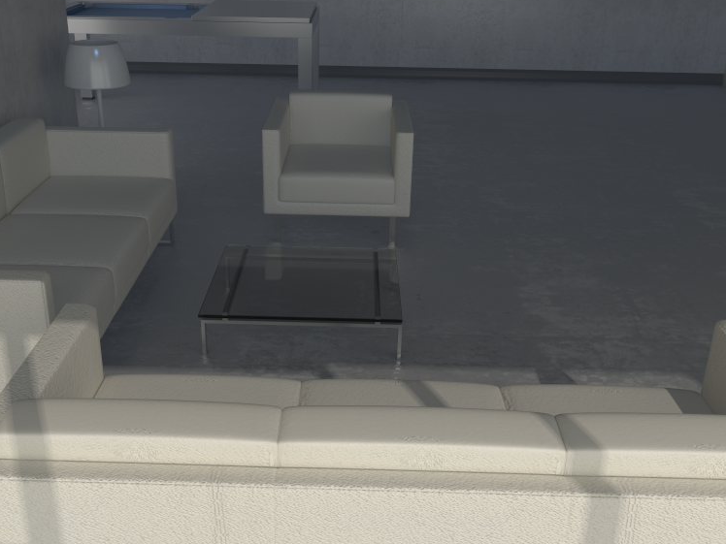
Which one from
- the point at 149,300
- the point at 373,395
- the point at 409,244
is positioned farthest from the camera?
the point at 409,244

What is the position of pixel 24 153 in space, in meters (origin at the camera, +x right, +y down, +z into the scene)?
(-1.53, -0.53, 3.85)

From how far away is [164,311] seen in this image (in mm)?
3673

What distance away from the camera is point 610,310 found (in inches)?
150

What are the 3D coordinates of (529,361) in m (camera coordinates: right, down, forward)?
(0.65, 0.35, 3.36)

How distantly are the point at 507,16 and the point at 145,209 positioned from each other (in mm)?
5798

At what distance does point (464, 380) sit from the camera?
3211 mm

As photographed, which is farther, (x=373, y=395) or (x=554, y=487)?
(x=373, y=395)

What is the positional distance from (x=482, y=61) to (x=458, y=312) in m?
5.54

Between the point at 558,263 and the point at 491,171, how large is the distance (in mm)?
1604

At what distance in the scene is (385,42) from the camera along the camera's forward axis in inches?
341

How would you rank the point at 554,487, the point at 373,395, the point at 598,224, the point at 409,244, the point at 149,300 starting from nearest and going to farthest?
1. the point at 554,487
2. the point at 373,395
3. the point at 149,300
4. the point at 409,244
5. the point at 598,224

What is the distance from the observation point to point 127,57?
28.5ft

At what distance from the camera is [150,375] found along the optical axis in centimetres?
244

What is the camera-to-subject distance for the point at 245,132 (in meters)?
6.59

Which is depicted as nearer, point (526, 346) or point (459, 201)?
point (526, 346)

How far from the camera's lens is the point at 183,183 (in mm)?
5353

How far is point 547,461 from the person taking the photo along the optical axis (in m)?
1.70

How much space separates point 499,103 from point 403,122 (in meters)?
3.58

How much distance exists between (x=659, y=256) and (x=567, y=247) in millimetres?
456

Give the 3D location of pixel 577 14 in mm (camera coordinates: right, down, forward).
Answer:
(2111, -2537, 8549)

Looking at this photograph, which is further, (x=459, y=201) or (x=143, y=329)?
(x=459, y=201)

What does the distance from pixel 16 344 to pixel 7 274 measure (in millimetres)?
217
